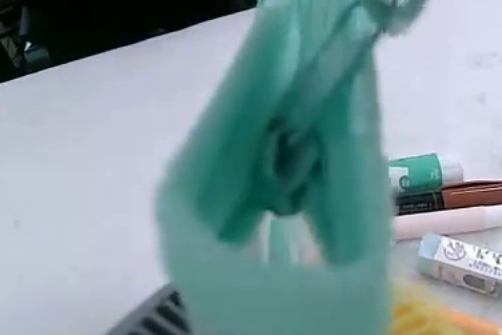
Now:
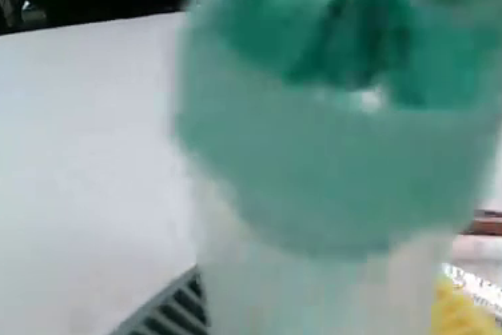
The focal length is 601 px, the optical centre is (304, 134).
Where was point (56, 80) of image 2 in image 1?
[59, 114]
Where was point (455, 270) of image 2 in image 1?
[454, 242]
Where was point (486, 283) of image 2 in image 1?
[484, 251]
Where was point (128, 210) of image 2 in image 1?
[140, 228]
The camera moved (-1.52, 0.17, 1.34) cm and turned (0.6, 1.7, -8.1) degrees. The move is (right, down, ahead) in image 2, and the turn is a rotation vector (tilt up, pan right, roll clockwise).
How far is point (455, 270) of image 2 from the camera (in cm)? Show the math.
Same point in image 1: (454, 242)
Lens distortion: small
With the camera's turn undone = (454, 242) rotated by (-0.6, -1.7, 8.1) degrees = (419, 266)
Parallax in x = 419 - 455 = -36 px
Pixels from centre = 419 - 304 = 115 px
Depth = (focal length · move right - pixels from centre · move ahead) / parallax = (601 · (-1.52) - 115 · 1.34) / (-36) = (-913.52 - 154.1) / (-36) = -1067.62 / (-36) = 29.7 cm
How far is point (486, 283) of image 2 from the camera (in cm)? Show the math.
Same point in image 1: (484, 251)
Lens distortion: small
With the camera's turn undone = (484, 251) rotated by (-0.6, -1.7, 8.1) degrees = (447, 279)
Parallax in x = 447 - 486 = -39 px
Pixels from centre = 447 - 304 = 143 px
Depth = (focal length · move right - pixels from centre · move ahead) / parallax = (601 · (-1.52) - 143 · 1.34) / (-39) = (-913.52 - 191.62) / (-39) = -1105.14 / (-39) = 28.3 cm
